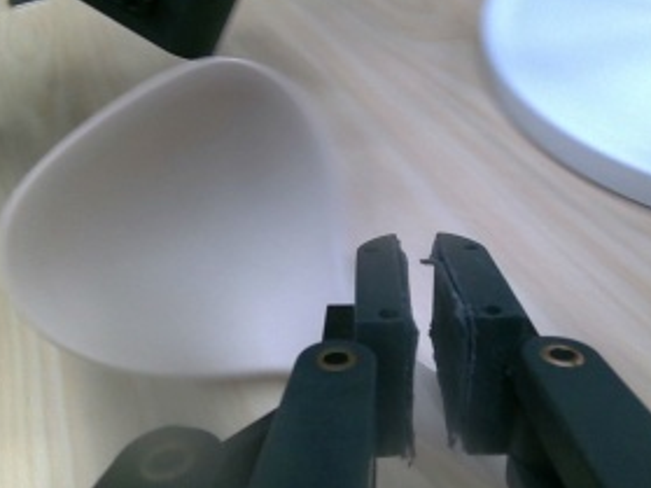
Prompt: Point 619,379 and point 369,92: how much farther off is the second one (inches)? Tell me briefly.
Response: Roughly 6.0 inches.

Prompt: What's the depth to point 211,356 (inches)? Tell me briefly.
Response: Close to 5.4 inches.

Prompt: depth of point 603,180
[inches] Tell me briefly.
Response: Somewhere near 6.1 inches.

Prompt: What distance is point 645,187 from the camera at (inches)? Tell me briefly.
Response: Roughly 5.8 inches.

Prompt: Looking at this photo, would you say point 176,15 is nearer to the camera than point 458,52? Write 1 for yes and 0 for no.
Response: 1

